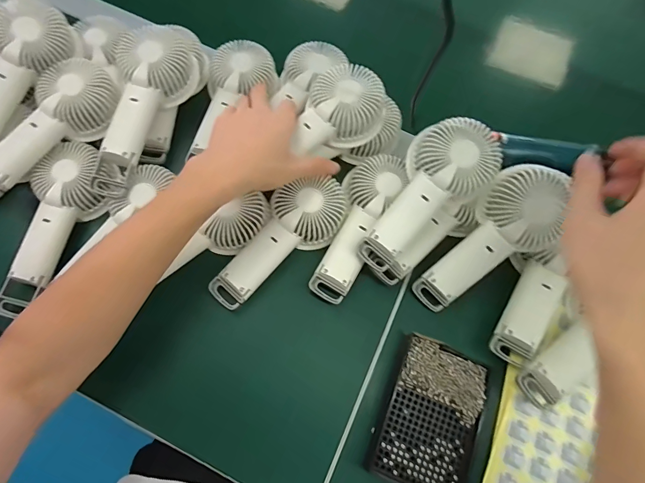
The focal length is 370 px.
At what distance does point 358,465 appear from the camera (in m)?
0.369

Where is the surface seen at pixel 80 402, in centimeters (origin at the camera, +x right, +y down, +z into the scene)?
(-36.0, 23.9, 51.0)

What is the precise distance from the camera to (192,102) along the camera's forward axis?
46.1 centimetres

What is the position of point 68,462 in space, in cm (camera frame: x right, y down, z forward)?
(-36.5, 31.9, 49.2)

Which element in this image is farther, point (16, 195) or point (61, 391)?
point (16, 195)

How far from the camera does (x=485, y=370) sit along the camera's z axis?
40.0 cm

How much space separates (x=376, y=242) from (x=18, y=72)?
0.425 meters

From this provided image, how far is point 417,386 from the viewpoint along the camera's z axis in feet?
1.263

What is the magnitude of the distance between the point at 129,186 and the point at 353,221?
0.244 m

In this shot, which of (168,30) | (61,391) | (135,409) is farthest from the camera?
(168,30)

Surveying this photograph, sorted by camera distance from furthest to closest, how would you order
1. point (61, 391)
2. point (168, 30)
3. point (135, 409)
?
point (168, 30) → point (135, 409) → point (61, 391)

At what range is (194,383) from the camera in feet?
1.279

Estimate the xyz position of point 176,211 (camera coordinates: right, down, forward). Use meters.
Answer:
(-0.118, -0.024, 0.285)

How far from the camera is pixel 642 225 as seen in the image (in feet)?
0.920

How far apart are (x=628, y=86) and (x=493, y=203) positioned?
2.018ft

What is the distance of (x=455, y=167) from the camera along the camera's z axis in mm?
385

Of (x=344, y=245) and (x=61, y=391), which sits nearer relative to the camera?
(x=61, y=391)

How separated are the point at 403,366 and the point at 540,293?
165mm

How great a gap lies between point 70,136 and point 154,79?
0.114 meters

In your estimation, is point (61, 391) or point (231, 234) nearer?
point (61, 391)

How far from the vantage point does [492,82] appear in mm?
927

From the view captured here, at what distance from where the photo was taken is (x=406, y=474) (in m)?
0.361

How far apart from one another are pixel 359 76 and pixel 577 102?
676mm
